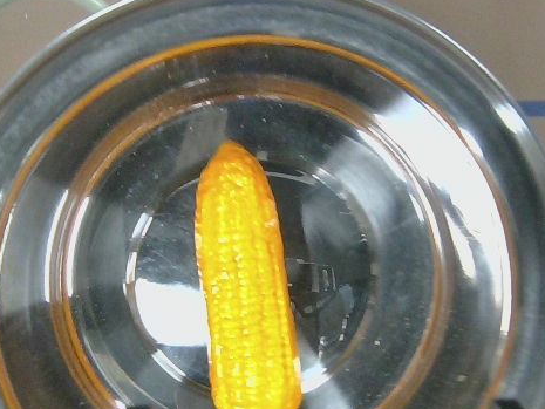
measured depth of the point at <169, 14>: 217 mm
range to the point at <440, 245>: 273 mm
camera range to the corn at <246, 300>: 259 mm
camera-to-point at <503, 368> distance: 237 mm
